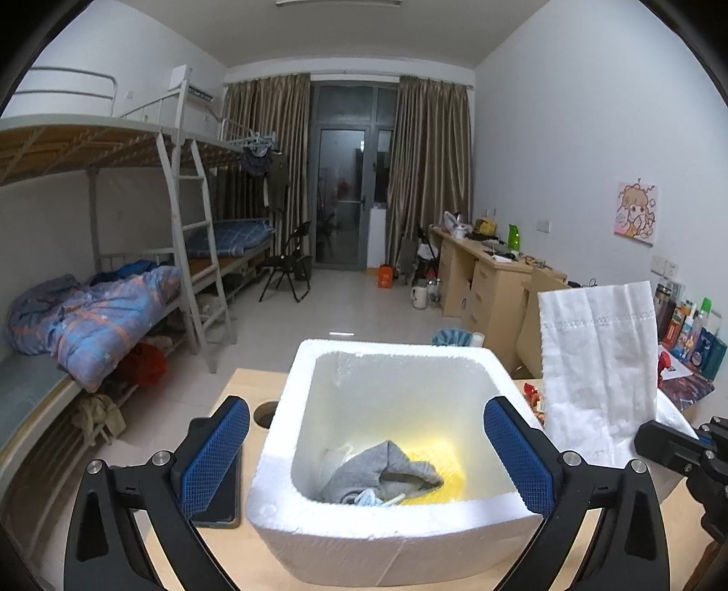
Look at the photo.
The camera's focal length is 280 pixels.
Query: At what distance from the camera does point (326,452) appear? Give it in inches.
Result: 9.7
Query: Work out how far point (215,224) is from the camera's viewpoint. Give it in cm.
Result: 289.3
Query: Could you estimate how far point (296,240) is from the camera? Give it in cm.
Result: 307.8
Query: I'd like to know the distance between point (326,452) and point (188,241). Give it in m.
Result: 3.117
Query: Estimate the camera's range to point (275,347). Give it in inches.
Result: 75.0
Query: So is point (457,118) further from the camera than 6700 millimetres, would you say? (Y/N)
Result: N.
